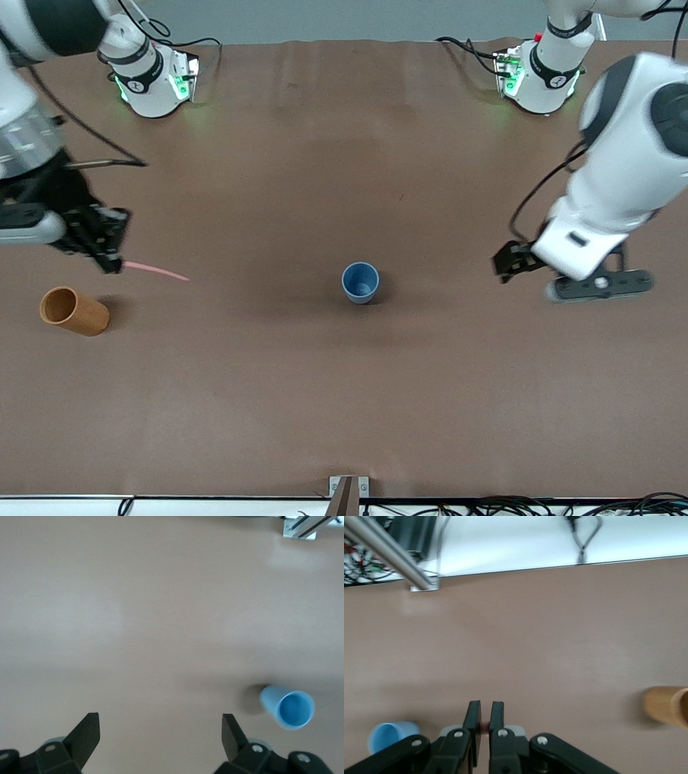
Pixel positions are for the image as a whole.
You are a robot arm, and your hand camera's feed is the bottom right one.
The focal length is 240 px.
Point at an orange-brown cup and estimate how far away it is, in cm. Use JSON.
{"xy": [673, 709], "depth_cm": 45.1}
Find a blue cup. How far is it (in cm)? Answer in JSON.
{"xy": [390, 738], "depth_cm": 57.0}
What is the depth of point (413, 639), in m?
0.683
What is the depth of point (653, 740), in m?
0.542
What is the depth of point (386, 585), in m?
0.737
